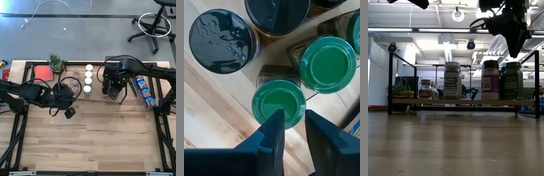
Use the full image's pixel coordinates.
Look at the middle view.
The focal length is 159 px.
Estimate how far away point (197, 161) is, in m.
0.035
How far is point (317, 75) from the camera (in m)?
0.122
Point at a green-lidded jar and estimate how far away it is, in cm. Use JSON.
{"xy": [278, 103], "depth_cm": 12.8}
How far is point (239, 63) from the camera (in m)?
0.114
